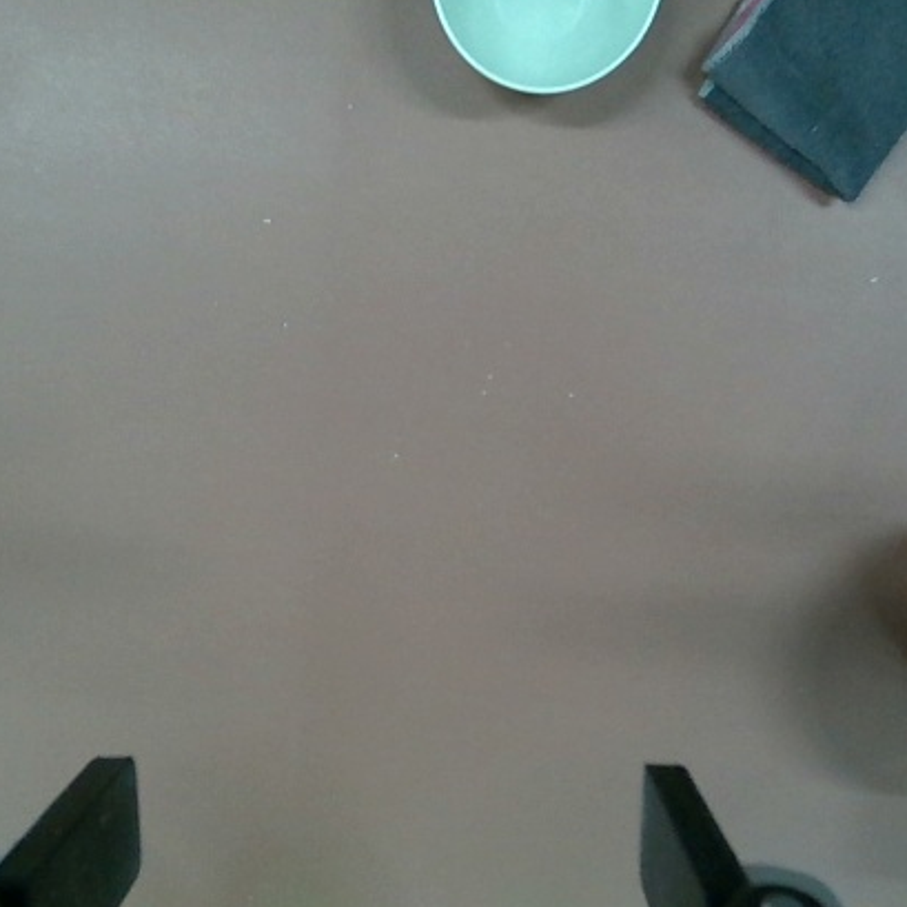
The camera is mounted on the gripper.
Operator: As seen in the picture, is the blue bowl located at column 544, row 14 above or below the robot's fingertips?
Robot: above
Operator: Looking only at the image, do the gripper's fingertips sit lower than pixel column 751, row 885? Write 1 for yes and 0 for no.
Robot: 0
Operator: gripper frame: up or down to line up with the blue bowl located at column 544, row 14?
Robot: up
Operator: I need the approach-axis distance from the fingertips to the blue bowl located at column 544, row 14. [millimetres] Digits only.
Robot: 342
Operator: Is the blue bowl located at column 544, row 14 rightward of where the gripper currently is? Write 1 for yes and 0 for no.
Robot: 1
